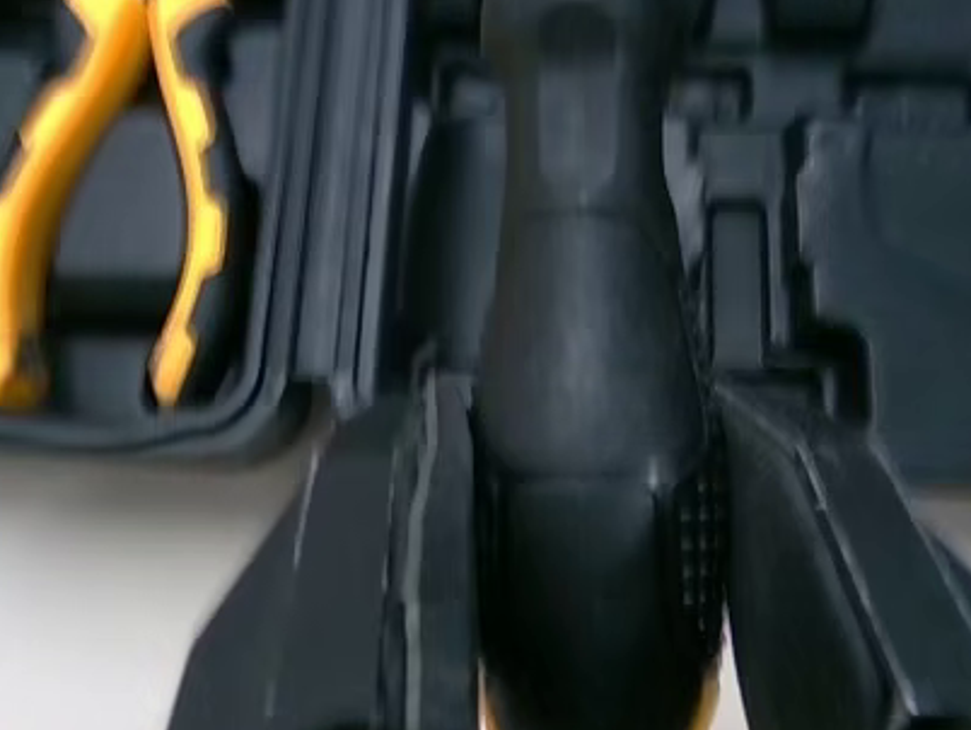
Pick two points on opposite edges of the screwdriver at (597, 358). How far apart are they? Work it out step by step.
Actual size ≈ 2.0 cm
Edges: (482, 361), (702, 356)
Size in the image = √((702 − 482)² + (361 − 356)²) = 220 px
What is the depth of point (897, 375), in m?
0.177
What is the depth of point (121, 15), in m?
0.209
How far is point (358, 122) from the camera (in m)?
0.196
